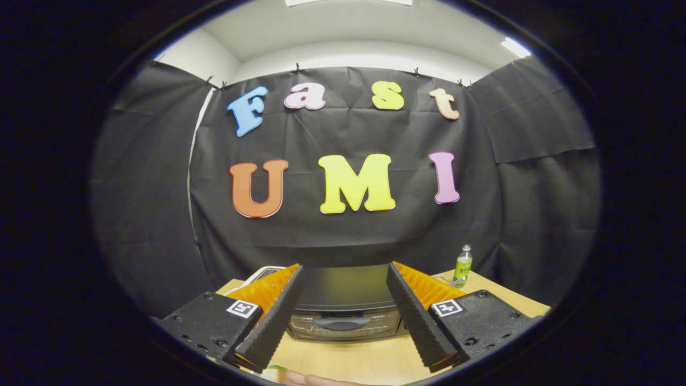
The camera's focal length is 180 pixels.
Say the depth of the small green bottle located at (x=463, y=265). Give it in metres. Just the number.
0.452

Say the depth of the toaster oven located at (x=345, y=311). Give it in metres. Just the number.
0.256

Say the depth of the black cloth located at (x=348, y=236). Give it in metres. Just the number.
0.695

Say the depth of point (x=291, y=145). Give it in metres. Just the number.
0.720

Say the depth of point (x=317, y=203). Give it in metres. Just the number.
0.707

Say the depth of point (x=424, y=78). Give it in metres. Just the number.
0.772

